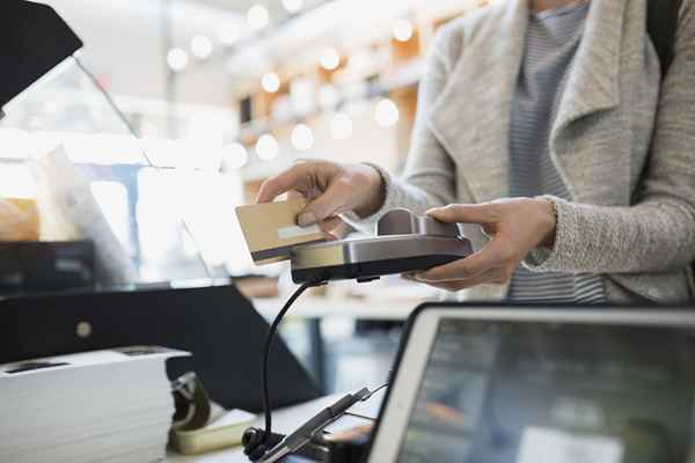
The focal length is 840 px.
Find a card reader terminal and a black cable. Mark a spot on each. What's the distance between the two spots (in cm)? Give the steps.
Card reader terminal: pixel (382, 250), depth ≈ 74.5 cm
Black cable: pixel (269, 346), depth ≈ 77.9 cm
Gap in the image plane ≈ 13.7 cm
Depth gap = 77.9 - 74.5 = 3.4 cm
Total distance = sqrt(gap in the image plane^2 + depth gap^2) = sqrt(13.7^2 + 3.4^2) = 14.1 cm
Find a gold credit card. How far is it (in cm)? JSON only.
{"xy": [275, 229], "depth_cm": 82.1}
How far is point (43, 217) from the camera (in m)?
0.986
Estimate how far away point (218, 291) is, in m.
0.996
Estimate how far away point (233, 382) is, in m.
0.975
